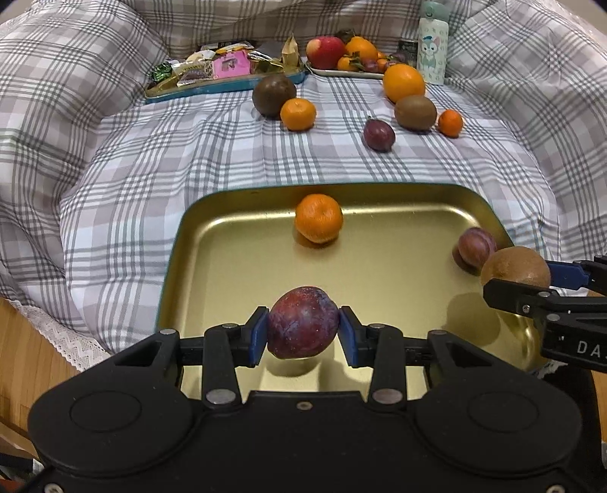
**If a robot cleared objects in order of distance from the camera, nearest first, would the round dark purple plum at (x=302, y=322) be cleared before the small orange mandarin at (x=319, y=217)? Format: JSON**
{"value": "yes"}

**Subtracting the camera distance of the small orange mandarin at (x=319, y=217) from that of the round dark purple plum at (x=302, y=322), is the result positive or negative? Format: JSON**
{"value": "negative"}

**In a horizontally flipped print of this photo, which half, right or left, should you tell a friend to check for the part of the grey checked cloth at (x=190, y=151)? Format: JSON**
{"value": "right"}

